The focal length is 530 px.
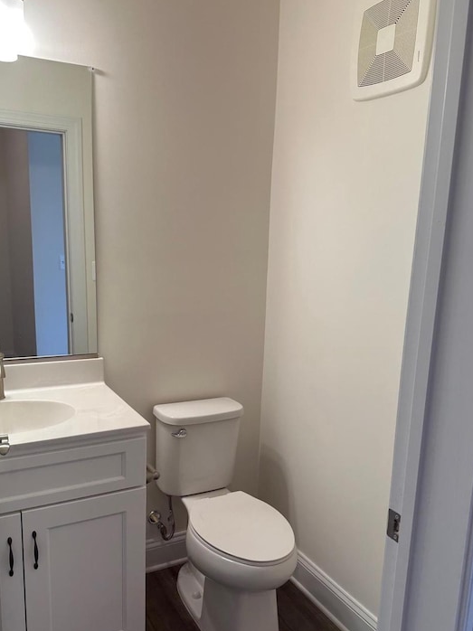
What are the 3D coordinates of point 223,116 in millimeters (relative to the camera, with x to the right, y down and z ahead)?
(-51, -796, 2170)

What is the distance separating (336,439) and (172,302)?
84 centimetres

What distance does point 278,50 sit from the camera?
88.3 inches

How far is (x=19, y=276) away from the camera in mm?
1844

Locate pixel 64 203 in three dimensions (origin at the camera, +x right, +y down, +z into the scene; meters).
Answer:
(-0.61, -0.40, 1.90)

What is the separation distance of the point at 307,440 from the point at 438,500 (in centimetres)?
145

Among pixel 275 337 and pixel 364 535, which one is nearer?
pixel 364 535

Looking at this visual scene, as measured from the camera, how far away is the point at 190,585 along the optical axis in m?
2.09

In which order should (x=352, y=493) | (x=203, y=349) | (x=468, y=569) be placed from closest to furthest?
(x=468, y=569), (x=352, y=493), (x=203, y=349)

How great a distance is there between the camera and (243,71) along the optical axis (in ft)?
7.17

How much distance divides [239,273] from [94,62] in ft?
3.13

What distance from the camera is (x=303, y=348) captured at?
2.17m

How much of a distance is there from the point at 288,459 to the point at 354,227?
3.40ft

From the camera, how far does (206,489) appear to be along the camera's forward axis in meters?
2.13

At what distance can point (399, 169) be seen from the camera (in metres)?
1.68

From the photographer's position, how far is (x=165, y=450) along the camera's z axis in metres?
2.08

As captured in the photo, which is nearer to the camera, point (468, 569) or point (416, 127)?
point (468, 569)

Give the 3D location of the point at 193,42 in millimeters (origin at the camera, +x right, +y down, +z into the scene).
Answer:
(-162, -1030, 2067)

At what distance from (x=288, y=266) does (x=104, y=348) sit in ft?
2.71

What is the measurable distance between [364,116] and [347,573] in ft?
5.35

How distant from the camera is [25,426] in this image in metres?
1.76

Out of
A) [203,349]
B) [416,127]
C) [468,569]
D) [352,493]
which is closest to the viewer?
[468,569]

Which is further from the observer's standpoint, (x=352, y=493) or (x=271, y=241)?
(x=271, y=241)
